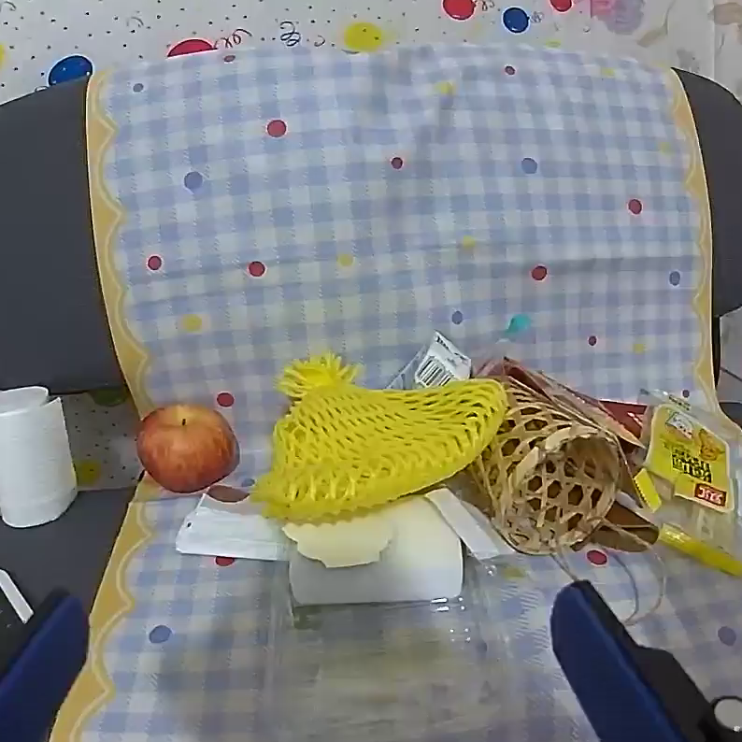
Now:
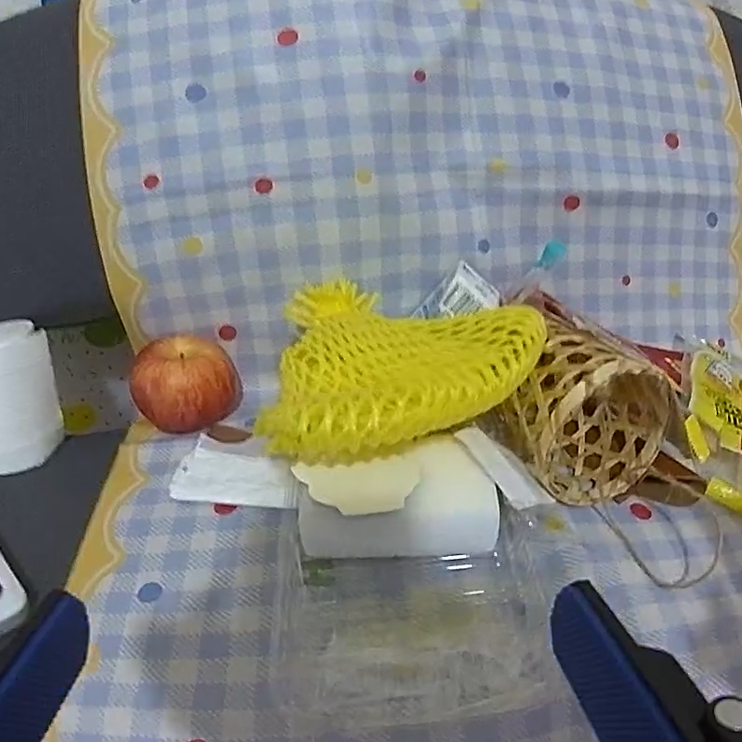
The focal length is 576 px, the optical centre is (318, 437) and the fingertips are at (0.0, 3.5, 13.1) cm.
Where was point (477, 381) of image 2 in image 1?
[440, 452]
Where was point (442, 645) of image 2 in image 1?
[412, 677]
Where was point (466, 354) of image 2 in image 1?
[434, 426]
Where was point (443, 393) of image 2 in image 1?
[410, 464]
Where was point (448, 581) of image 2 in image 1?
[418, 623]
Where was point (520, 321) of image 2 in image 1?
[483, 394]
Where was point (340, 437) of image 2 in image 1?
[323, 503]
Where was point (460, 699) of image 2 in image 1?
[427, 722]
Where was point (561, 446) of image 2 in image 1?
[525, 500]
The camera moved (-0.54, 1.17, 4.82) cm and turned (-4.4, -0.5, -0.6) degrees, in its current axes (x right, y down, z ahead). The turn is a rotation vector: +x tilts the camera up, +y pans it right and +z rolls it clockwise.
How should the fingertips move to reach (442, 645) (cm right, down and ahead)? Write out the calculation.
Same point in image 1: (412, 677)
Lens distortion: noticeable, but triangulation still works here
With the camera's turn undone = (412, 677) rotated by (4.4, 0.5, 0.6) degrees = (412, 628)
Parallax in x = 412 − 442 = -30 px
Pixels from centre = 412 − 318 = 94 px
Depth = (focal length × move right − pixels from centre × move ahead) / parallax = (576 × (-0.54) − 94 × 4.82) / (-30) = (-311.04 − 453.08) / (-30) = -764.12 / (-30) = 25.5 cm
Right of the camera ≈ 5.8 cm
Down from the camera ≈ 9.8 cm
Offset = (right, down, depth) − fingertips = (5.8, 9.8, 25.5) − (0.0, 3.5, 13.1) = (5.8, 6.3, 12.4) cm
Is that point where the fingertips would close? no
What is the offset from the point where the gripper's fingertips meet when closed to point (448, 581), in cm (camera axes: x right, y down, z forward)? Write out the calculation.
Same point in image 1: (418, 623)
Lens distortion: small
With the camera's turn undone = (418, 623) rotated by (4.4, 0.5, 0.6) degrees = (419, 577)
Parallax in x = 419 − 448 = -29 px
Pixels from centre = 419 − 318 = 101 px
Depth = (focal length × move right − pixels from centre × move ahead) / parallax = (576 × (-0.54) − 101 × 4.82) / (-29) = (-311.04 − 486.82) / (-29) = -797.86 / (-29) = 27.5 cm
Right of the camera ≈ 6.4 cm
Down from the camera ≈ 7.2 cm
Offset = (right, down, depth) − fingertips = (6.4, 7.2, 27.5) − (0.0, 3.5, 13.1) = (6.4, 3.7, 14.4) cm
Is that point where the fingertips would close? no
